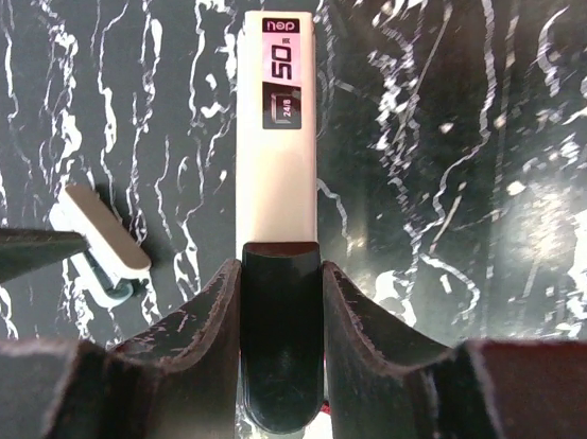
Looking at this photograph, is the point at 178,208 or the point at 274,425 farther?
the point at 178,208

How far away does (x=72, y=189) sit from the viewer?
0.35 meters

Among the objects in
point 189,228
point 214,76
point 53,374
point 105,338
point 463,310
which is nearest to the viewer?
point 53,374

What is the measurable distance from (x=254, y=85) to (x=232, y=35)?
0.558ft

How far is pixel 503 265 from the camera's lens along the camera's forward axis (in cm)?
22.7

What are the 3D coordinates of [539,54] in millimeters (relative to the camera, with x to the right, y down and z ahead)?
(124, -83, 208)

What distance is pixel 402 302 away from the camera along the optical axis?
0.836 ft

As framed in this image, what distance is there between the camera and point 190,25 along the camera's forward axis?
30.2 cm

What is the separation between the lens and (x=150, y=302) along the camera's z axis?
0.35m

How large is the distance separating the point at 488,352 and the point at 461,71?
0.22m

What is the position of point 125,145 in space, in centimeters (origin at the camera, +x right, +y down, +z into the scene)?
(-14.0, -6.2, 34.6)

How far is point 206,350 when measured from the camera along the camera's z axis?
7.4cm

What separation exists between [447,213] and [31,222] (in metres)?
0.40

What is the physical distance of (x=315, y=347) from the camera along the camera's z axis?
0.14 metres

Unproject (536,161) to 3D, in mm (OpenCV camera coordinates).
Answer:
(125, -30, 214)

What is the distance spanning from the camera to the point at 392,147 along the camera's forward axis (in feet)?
0.81

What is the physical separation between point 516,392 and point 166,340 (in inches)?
2.48

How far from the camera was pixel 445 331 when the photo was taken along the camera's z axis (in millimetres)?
245

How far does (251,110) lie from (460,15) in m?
0.15

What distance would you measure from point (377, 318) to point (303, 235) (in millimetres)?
51

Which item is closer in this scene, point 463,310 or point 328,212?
point 463,310

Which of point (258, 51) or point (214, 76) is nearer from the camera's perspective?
point (258, 51)

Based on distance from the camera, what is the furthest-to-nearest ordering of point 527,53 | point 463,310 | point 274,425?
point 463,310 > point 527,53 > point 274,425
